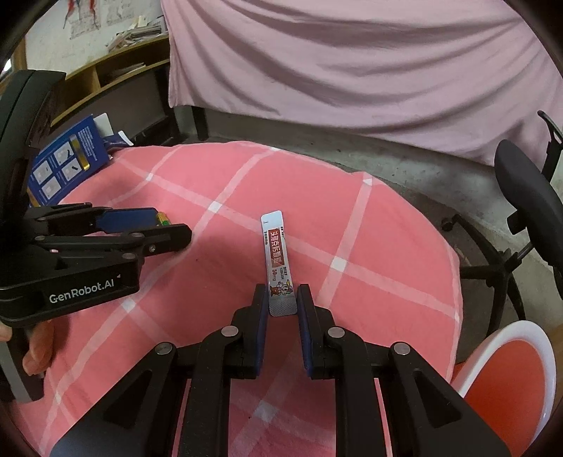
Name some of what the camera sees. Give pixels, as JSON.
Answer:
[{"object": "white-rimmed orange bin", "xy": [507, 383]}]

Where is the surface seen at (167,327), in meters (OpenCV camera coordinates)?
(-0.066, 0.054, 0.106)

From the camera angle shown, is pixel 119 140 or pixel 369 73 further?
pixel 369 73

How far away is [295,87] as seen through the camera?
2.285 ft

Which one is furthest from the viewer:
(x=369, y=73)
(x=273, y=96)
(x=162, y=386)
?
(x=273, y=96)

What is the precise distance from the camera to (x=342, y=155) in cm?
94.9

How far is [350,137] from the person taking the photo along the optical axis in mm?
855

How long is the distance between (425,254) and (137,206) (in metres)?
0.25

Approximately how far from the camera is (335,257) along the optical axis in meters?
0.13

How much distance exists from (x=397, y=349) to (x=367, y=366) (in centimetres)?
1.6

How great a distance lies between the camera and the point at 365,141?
2.735ft

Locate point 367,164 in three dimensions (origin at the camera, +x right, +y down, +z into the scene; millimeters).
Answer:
(413, -332, 916)

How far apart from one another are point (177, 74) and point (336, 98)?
0.73 m

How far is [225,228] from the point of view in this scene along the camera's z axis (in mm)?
150

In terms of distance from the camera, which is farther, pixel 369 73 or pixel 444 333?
pixel 369 73

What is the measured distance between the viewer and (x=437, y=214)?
30.90 inches

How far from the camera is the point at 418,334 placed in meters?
0.10

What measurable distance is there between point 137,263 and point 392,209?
0.583 ft
